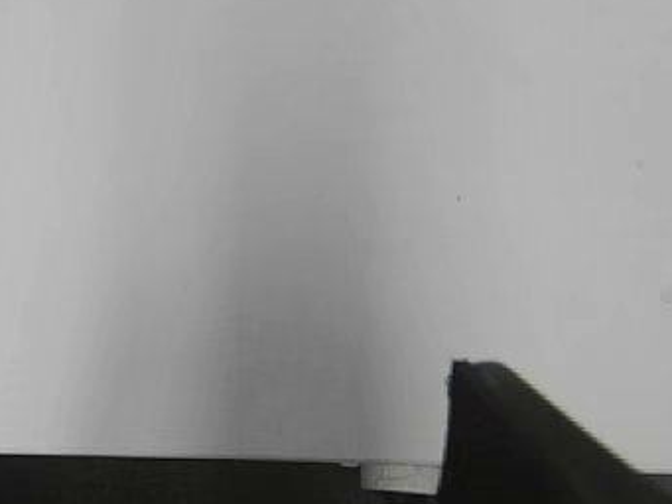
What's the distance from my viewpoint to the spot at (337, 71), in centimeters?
Approximately 33.0 cm.
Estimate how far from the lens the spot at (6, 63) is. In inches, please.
Its depth is about 12.3 in.
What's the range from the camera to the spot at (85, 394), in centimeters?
Approximately 29.7 cm.
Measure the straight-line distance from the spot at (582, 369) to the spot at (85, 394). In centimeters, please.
15.8 cm or so.
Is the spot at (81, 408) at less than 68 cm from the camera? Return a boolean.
True
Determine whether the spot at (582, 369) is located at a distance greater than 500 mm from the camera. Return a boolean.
False
